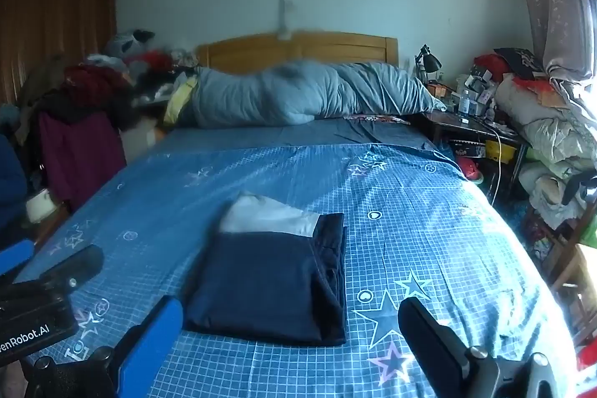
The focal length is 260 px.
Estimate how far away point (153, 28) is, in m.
1.430
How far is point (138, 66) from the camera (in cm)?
138.3
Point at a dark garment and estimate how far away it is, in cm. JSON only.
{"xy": [264, 286], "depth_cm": 41.4}
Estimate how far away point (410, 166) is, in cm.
85.0
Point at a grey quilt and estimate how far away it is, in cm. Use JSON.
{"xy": [294, 92], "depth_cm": 116.1}
